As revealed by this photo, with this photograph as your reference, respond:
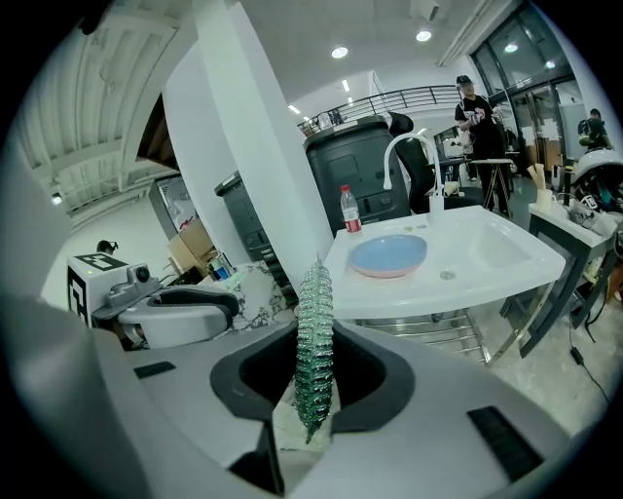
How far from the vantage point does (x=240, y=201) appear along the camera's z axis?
964 mm

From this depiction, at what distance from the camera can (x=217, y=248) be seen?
1.180 meters

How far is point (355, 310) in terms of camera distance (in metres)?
0.311

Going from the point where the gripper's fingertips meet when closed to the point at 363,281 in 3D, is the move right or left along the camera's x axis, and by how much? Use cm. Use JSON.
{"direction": "right", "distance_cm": 14.8}

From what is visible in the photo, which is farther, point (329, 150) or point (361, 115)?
point (361, 115)

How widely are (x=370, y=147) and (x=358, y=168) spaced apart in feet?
0.449

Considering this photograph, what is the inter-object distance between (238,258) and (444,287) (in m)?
1.405

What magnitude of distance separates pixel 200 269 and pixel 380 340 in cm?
148.9

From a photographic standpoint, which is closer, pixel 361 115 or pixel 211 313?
pixel 211 313

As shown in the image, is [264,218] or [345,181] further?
[345,181]

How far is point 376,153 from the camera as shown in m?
0.709

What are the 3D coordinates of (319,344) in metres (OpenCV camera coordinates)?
(0.003, 0.052, 0.072)

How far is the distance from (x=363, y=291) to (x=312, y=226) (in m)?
0.316

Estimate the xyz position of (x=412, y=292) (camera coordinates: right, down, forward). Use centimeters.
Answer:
(22.1, 9.8, 29.0)

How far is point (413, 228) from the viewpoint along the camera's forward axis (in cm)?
53.7

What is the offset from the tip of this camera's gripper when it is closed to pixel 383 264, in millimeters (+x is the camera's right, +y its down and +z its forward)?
(231, -3, 347)

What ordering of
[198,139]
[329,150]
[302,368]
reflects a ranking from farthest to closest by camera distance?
[198,139], [329,150], [302,368]

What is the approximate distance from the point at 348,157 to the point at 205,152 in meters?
1.203

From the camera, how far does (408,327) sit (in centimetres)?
66.2

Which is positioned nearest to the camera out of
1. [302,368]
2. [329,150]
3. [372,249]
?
[302,368]

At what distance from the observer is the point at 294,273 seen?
27.25 inches

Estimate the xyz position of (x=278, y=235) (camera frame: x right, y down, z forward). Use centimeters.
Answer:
(-15.1, -6.0, 61.2)

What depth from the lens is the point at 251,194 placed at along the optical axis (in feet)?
1.825

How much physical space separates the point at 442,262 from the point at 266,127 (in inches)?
28.25

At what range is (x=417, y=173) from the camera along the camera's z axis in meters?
0.910

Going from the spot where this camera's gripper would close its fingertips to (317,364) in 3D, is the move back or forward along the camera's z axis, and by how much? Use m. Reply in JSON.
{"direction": "back", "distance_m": 0.037}

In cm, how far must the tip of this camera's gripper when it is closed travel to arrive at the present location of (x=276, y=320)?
71.7
